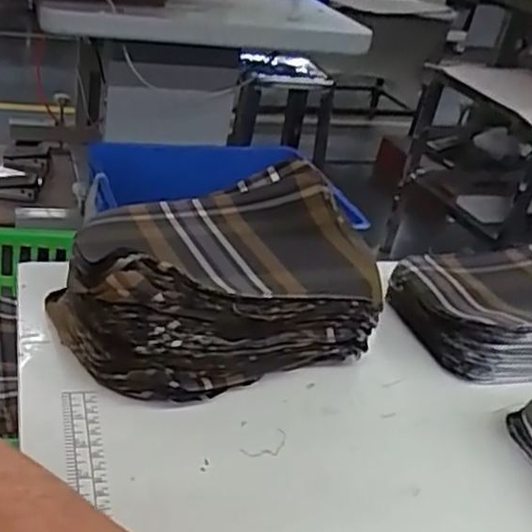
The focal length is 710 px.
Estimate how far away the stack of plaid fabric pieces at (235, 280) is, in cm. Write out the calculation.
Opposite edges: (56, 333), (367, 246)
Actual span ≈ 23.3 cm
Span in pixels = √((367 − 56)² + (333 − 246)²) = 323 px
Depth = focal length × actual span ÷ span in pixels = 710 × 23.3 ÷ 323 = 51.2 cm
